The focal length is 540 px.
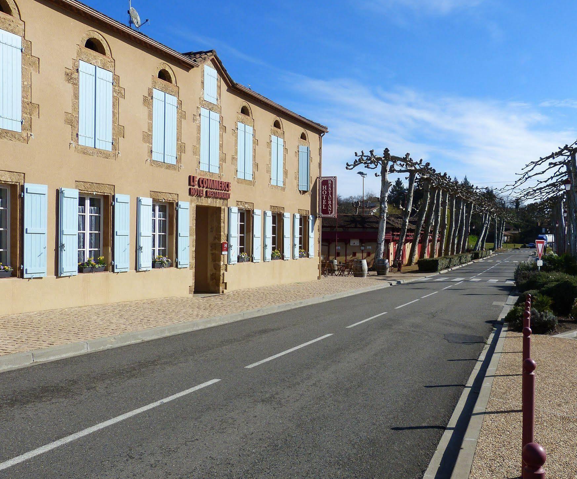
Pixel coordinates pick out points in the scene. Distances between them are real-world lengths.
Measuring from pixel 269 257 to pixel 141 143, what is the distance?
8.46 m

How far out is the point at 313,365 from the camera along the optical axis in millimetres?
8341

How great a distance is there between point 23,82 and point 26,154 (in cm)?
163

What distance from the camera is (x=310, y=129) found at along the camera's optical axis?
2705 centimetres

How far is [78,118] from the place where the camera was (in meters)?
13.8

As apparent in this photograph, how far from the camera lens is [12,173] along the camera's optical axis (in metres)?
12.1

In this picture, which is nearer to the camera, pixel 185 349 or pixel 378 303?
pixel 185 349

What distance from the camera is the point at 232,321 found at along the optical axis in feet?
44.1

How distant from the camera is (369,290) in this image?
24386 mm

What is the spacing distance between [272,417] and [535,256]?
7090 centimetres

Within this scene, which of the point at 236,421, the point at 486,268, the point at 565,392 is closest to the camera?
the point at 236,421

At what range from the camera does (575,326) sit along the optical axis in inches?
486

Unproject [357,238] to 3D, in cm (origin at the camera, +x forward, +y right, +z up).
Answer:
(4551, 576, 13)

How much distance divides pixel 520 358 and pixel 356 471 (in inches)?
210

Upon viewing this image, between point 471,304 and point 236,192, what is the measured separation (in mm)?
9333

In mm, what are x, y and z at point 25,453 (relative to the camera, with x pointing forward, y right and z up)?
(4704, -2242, -1824)

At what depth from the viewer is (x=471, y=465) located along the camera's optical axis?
14.3ft

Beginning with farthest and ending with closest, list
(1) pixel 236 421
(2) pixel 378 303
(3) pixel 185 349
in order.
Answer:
(2) pixel 378 303, (3) pixel 185 349, (1) pixel 236 421

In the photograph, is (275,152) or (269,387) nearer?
(269,387)

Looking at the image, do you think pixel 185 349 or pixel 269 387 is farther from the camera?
pixel 185 349

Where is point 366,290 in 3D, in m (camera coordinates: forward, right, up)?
(24.11, 3.47, -2.26)

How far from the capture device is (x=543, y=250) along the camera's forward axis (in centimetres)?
2120

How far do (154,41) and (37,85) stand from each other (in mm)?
4397
